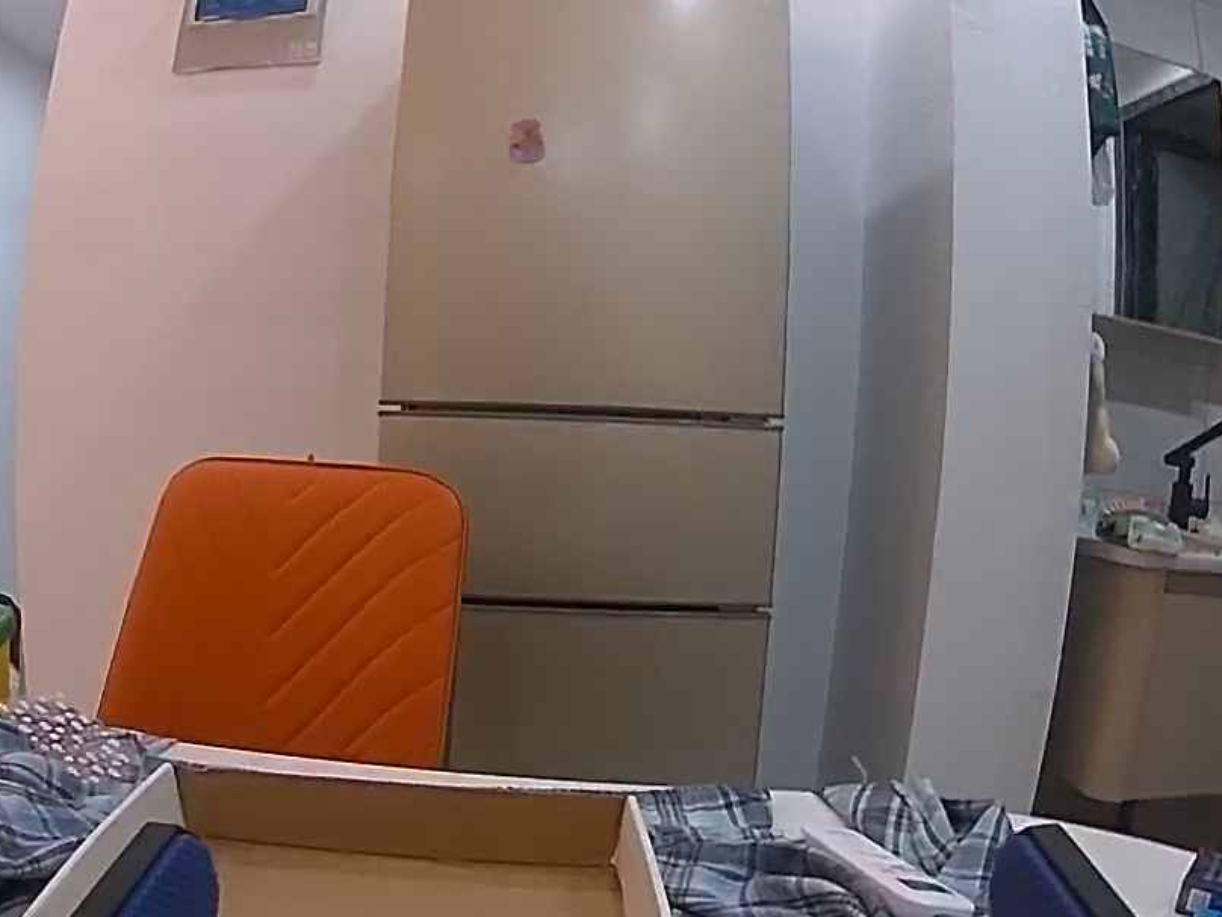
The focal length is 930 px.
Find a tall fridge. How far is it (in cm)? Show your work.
Pixel: (593, 117)
Edge pixels: (386, 309), (783, 326)
Span in pixels = sqrt((783 - 386)^2 + (326 - 309)^2) = 397 px
Real span ≈ 50.2 cm
Distance = focal length * real span / span in pixels = 930 * 50.2 / 397 = 117.6 cm
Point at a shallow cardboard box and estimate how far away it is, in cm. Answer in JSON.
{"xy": [459, 916], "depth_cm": 39.1}
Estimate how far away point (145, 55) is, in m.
1.513
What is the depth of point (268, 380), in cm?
162.6
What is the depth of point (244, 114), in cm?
154.3
